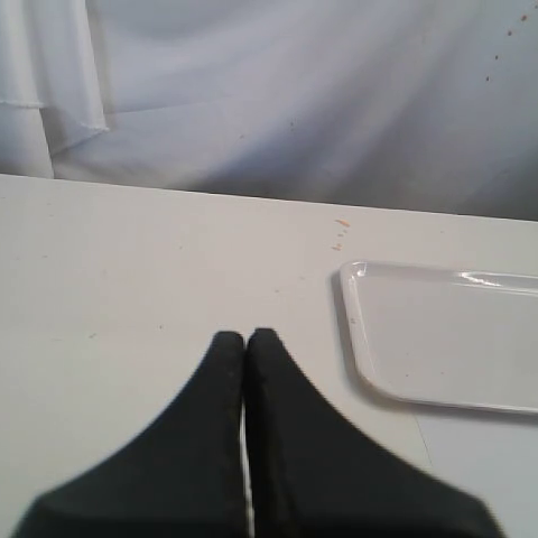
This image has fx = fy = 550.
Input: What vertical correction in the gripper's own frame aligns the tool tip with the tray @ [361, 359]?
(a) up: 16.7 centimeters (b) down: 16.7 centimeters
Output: b
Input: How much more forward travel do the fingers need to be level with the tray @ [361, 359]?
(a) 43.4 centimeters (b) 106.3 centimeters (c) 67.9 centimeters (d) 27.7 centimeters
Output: d
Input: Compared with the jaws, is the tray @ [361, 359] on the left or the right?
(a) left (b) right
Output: b
